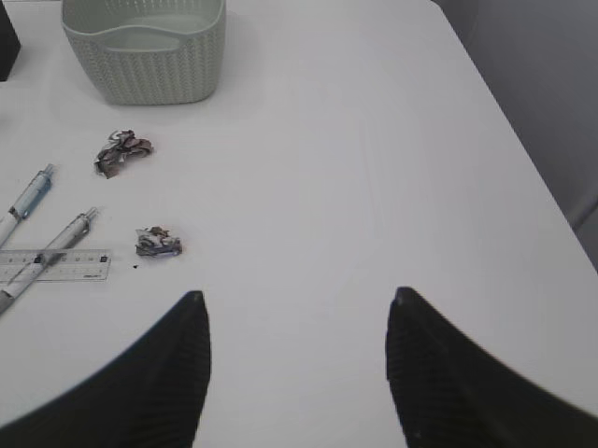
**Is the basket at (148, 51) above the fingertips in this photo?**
yes

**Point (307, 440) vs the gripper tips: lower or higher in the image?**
lower

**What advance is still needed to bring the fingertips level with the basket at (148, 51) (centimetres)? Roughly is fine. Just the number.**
36

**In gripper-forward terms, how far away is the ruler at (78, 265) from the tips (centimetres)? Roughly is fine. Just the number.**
22

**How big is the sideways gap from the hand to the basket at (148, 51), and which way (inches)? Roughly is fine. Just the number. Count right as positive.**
-5

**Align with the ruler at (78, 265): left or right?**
left

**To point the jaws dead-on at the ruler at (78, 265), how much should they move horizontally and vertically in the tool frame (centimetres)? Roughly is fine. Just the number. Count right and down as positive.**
(-17, 12)

